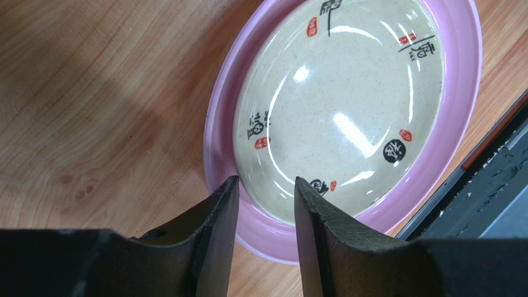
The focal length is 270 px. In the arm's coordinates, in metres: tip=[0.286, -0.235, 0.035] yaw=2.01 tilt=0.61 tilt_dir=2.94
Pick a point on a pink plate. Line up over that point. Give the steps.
Pink plate: at (462, 92)
Spot straight below the gripper: (259, 176)
Gap right in the picture ≈ 0.156 m
Gap up in the picture ≈ 0.040 m
Picture right, in the arm's axes = (cos(yaw), sin(yaw)) = (cos(2.01), sin(2.01)) = (-0.425, 0.905)
Picture up, in the arm's axes = (-sin(yaw), cos(yaw)) = (-0.905, -0.425)
Move = gap right × picture right + gap up × picture up = 0.156 × (-0.425, 0.905) + 0.040 × (-0.905, -0.425) = (-0.103, 0.124) m
Goal = tip + move = (0.286, -0.235) + (-0.103, 0.124) = (0.183, -0.111) m
Distance to move = √((-0.103)² + 0.124²) = 0.161 m
Lined up already (within 0.02 m)? 0.161 ≥ 0.02, so no
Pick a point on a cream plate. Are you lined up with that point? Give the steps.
Cream plate: at (341, 105)
Spot straight below the gripper: (259, 176)
Gap right in the picture ≈ 0.059 m
Gap up in the picture ≈ 0.035 m
Picture right, in the arm's axes = (cos(yaw), sin(yaw)) = (cos(2.01), sin(2.01)) = (-0.425, 0.905)
Picture up, in the arm's axes = (-sin(yaw), cos(yaw)) = (-0.905, -0.425)
Move = gap right × picture right + gap up × picture up = 0.059 × (-0.425, 0.905) + 0.035 × (-0.905, -0.425) = (-0.057, 0.039) m
Goal = tip + move = (0.286, -0.235) + (-0.057, 0.039) = (0.229, -0.196) m
Distance to move = √((-0.057)² + 0.039²) = 0.069 m
Lined up (within 0.02 m)? 0.069 ≥ 0.02, so no
